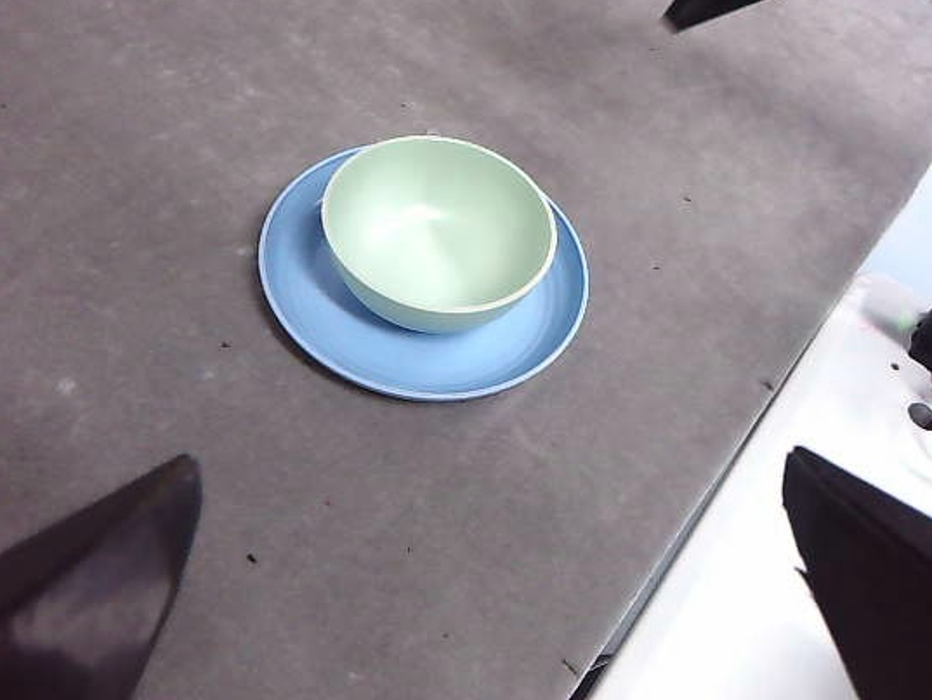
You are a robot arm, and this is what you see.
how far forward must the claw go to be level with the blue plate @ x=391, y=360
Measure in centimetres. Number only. 30.4
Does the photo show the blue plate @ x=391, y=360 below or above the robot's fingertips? above
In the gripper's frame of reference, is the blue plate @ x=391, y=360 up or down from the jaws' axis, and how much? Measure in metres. down: 0.129
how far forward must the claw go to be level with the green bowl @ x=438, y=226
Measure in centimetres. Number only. 39.7
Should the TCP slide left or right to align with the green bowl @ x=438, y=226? left
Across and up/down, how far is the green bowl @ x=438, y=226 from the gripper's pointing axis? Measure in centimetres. left: 3.9, then down: 7.6
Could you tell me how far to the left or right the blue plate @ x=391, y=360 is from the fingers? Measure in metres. left: 0.061
